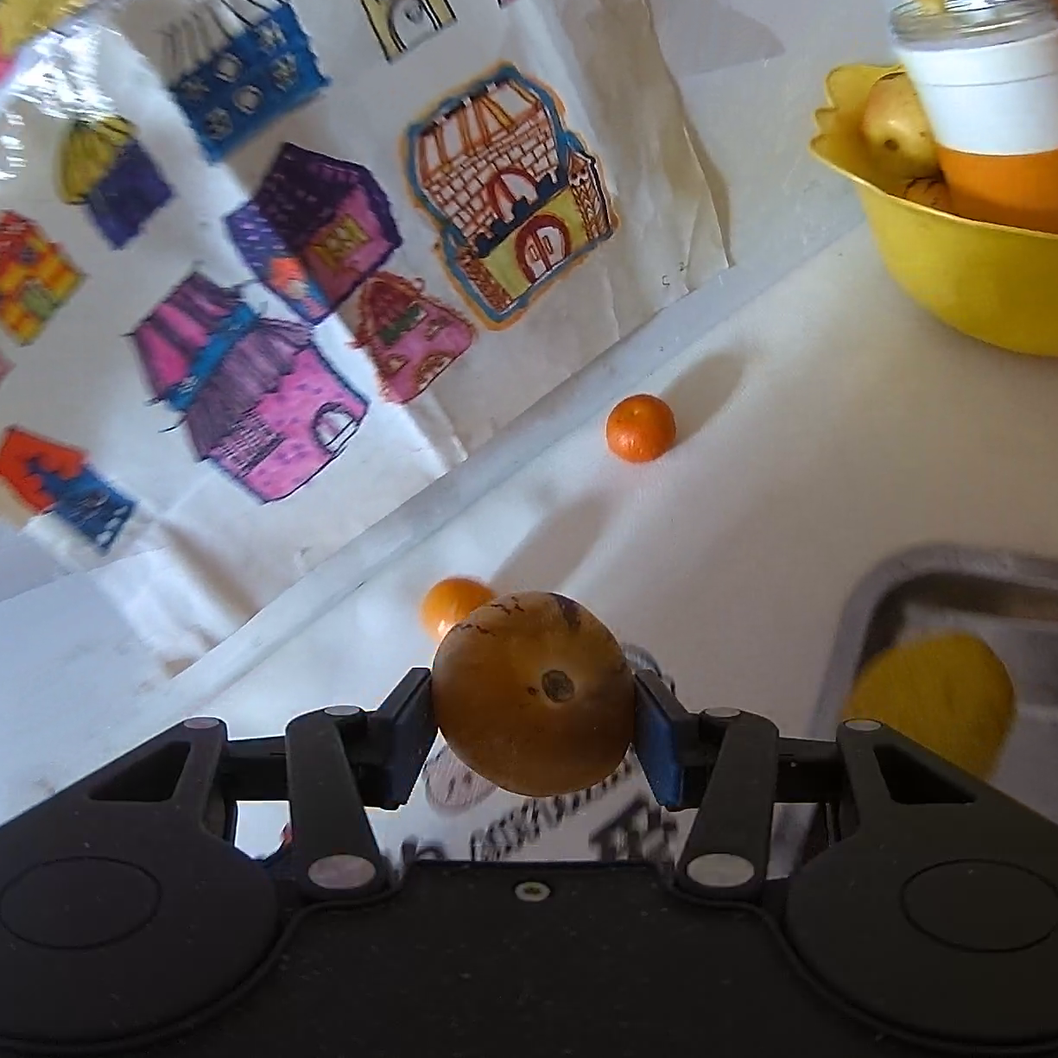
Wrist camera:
<question>Move the yellow bowl at (1022, 292), not the camera: which way, horizontally, gets it centred in the image?
[A] right
[B] left</question>
<answer>B</answer>
<question>In the picture, would the larger brown fruit at (532, 677) be moved right or left to get to the yellow bowl at (1022, 292)?
[A] left
[B] right</question>
<answer>B</answer>
<question>Is the 0.9 inches opening of the gripper too small for the larger brown fruit at (532, 677)?
[A] No
[B] Yes</question>
<answer>B</answer>
<question>Camera directions only: what left/right, up/down and forward/back move takes the tan round fruit at (896, 131) to the larger brown fruit at (532, 677)?
[A] right by 7.0 inches; up by 8.9 inches; back by 4.2 inches
[B] left by 7.0 inches; down by 8.9 inches; back by 4.2 inches
[C] left by 7.0 inches; up by 8.9 inches; back by 4.2 inches
[D] right by 7.0 inches; down by 8.9 inches; back by 4.2 inches</question>
<answer>B</answer>
<question>The yellow bowl at (1022, 292) stays put while the larger brown fruit at (532, 677) is moved to it. Is that move closer to the camera or farther from the camera?
[A] closer
[B] farther</question>
<answer>B</answer>
<question>With respect to the image's vertical axis, is the yellow bowl at (1022, 292) displaced down or up from the larger brown fruit at (532, 677)?
[A] down
[B] up</question>
<answer>B</answer>
